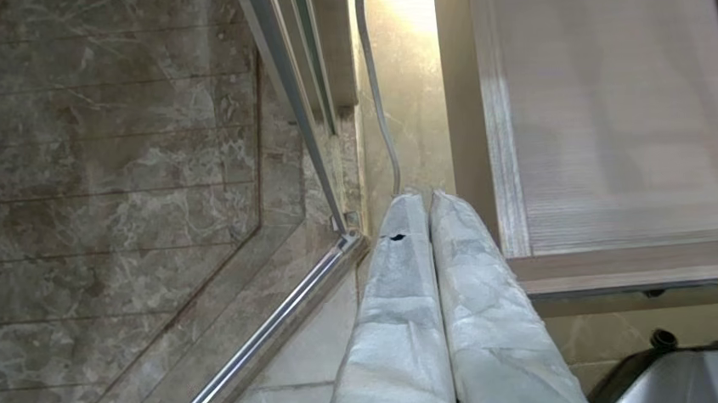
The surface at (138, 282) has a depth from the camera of 644 millimeters.
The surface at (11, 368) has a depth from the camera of 618 millimeters.
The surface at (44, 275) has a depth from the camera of 650 millimeters.
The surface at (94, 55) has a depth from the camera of 749 millimeters.
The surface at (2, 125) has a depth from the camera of 722 millimeters.
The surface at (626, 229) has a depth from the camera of 412 millimeters.
